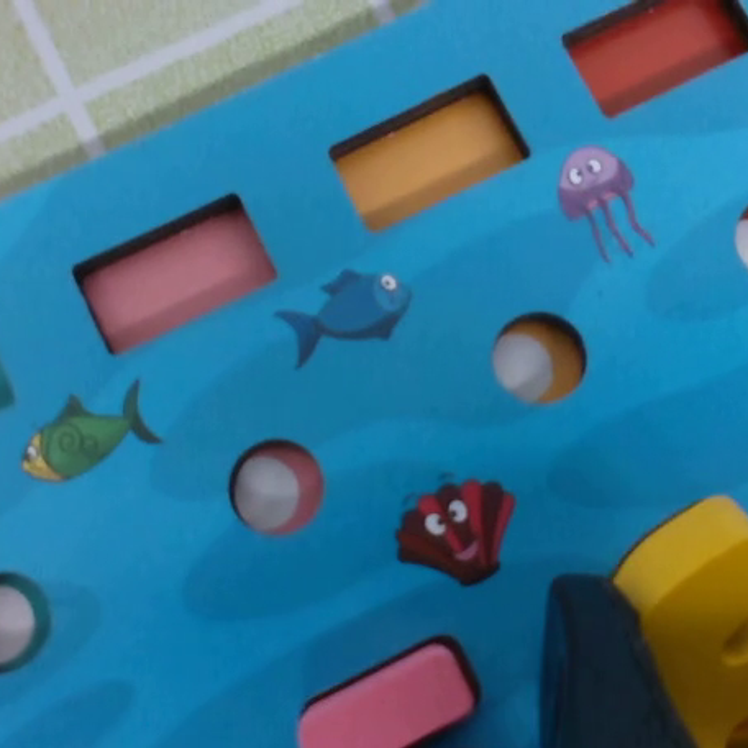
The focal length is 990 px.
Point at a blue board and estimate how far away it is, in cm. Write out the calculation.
Location: (199, 627)
Opposite edges: (369, 36), (369, 666)
Span in the image = 666 - 36 = 630 px
Real span: about 8.7 cm
Depth = focal length * real span / span in the image = 990 * 8.7 / 630 = 13.7 cm
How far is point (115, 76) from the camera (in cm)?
15.2
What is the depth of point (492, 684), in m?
0.124
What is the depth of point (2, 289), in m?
0.134
